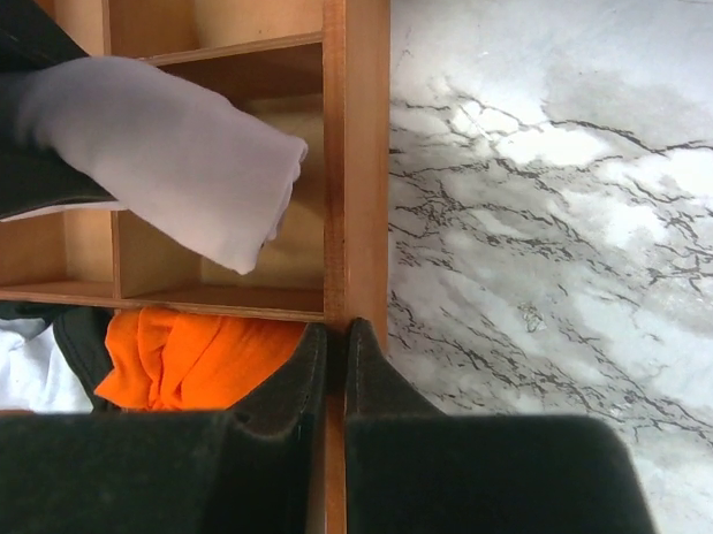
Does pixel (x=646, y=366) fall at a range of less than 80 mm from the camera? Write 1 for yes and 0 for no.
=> 0
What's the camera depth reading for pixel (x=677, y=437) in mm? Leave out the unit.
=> 152
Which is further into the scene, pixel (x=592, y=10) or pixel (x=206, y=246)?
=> pixel (x=592, y=10)
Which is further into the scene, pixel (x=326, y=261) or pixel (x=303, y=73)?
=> pixel (x=303, y=73)
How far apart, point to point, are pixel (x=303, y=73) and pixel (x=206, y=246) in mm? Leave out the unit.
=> 78
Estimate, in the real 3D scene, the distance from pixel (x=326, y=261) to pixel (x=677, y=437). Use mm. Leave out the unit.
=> 135
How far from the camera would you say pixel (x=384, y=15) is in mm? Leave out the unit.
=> 164
